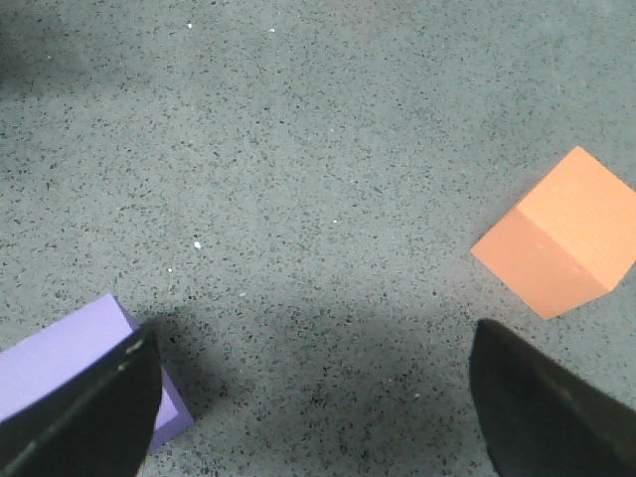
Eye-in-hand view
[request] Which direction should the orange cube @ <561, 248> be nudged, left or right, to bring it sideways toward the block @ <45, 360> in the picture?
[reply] left
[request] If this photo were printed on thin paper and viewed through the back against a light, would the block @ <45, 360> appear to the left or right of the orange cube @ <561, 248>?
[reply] right
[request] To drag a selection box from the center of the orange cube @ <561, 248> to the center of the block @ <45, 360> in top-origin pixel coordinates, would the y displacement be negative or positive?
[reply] positive
